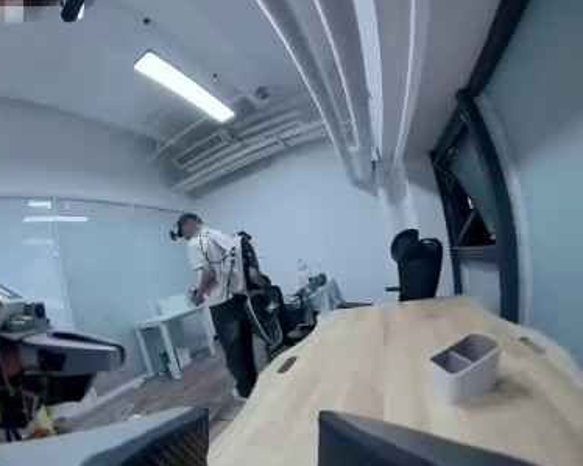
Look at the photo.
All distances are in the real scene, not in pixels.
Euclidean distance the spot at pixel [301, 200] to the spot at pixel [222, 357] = 2.60m
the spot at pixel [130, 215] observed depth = 2.95m
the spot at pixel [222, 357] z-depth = 2.84m
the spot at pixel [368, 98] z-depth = 1.55m
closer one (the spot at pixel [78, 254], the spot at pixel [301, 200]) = The spot at pixel [78, 254]
